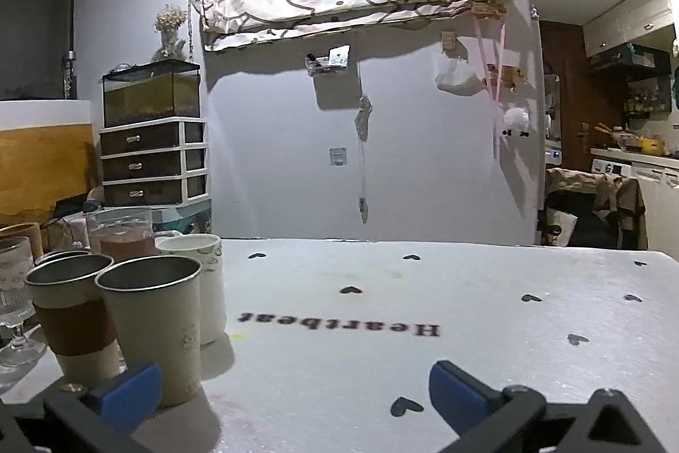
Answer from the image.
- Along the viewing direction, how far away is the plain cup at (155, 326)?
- 28 cm.
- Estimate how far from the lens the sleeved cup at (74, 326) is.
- 30 cm.
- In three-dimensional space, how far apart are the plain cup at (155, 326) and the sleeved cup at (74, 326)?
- 8 cm.
